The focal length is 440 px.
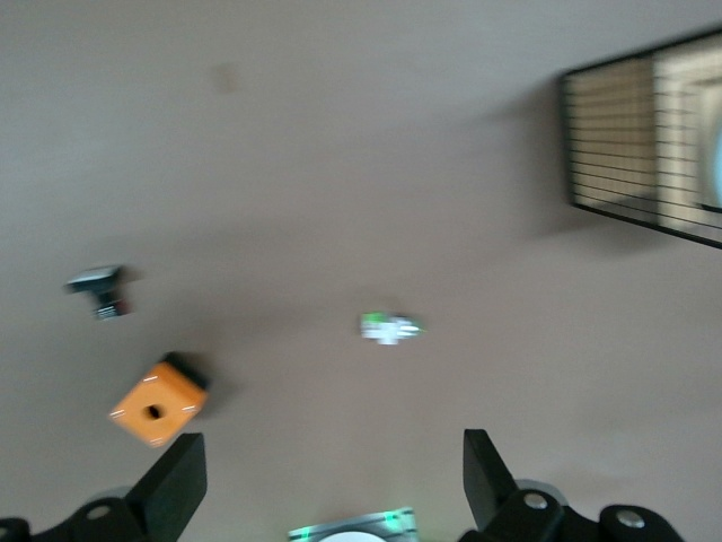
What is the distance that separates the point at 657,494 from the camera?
70.8 cm

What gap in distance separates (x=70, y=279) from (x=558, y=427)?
0.70m

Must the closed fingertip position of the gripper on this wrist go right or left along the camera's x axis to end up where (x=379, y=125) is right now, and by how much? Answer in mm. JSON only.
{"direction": "right", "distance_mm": 28}

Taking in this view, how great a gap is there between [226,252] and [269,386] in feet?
0.64

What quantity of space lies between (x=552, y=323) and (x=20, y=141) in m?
0.68

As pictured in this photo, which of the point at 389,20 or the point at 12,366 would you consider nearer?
the point at 389,20

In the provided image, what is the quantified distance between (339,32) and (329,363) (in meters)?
0.40

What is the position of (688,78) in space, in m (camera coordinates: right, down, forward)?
(0.266, -0.162, 0.356)

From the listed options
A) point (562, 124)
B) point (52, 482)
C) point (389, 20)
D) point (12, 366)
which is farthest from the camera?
point (52, 482)

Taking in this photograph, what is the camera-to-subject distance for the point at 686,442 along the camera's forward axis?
678 millimetres

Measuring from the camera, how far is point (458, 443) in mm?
650

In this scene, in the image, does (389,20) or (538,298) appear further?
(538,298)

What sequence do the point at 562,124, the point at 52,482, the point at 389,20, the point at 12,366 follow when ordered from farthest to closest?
the point at 52,482 > the point at 12,366 > the point at 562,124 > the point at 389,20

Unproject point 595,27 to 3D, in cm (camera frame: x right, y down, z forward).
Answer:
(25.8, -27.7, 48.4)

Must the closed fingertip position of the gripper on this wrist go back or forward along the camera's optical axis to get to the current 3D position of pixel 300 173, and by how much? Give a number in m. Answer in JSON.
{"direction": "forward", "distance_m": 0.349}

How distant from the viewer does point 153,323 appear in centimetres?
56.0

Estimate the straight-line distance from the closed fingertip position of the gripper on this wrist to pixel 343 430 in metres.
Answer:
0.49

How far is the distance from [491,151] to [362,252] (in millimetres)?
196

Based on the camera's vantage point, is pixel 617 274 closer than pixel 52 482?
Yes

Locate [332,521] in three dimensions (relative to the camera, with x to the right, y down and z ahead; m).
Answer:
(-0.051, 0.385, 0.682)

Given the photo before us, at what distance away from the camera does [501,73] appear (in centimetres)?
49.3

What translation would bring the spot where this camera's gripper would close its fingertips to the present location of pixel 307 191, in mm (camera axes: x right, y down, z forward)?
(-58, -163, 356)

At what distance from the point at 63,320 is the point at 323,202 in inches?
14.30

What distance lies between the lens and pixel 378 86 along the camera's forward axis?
0.49m

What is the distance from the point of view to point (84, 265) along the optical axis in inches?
20.89

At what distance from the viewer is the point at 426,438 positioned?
0.64 metres

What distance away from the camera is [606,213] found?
48.2 cm
